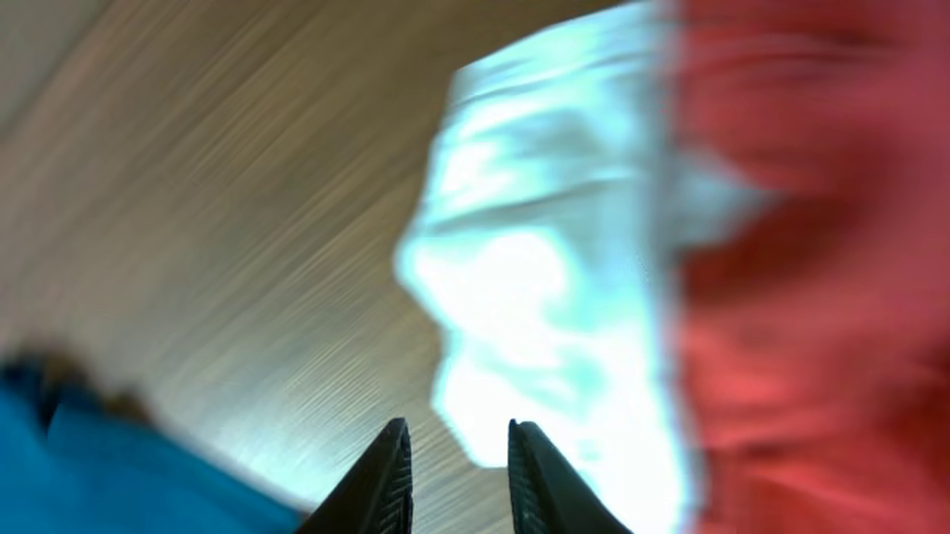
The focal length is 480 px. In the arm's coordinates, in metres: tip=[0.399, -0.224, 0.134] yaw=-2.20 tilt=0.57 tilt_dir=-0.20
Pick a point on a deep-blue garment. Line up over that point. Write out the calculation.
Deep-blue garment: at (97, 476)
Where the gripper would land: (544, 364)
Offset right in the image ≈ -0.290 m
Offset up in the image ≈ -0.085 m
Image right, in the arm's axes = (cos(yaw), sin(yaw)) = (cos(-2.20), sin(-2.20)) = (-0.589, -0.808)
Image up, in the arm's axes = (-sin(yaw), cos(yaw)) = (0.808, -0.589)
Move = offset right × image right + offset up × image up = -0.290 × (-0.589, -0.808) + (-0.085) × (0.808, -0.589) = (0.102, 0.284) m
New position = tip + move = (0.399, -0.224) + (0.102, 0.284) = (0.501, 0.060) m
Length of the move = √(0.102² + 0.284²) = 0.302 m
Lined up before moving (within 0.02 m)? 0.302 ≥ 0.02, so no
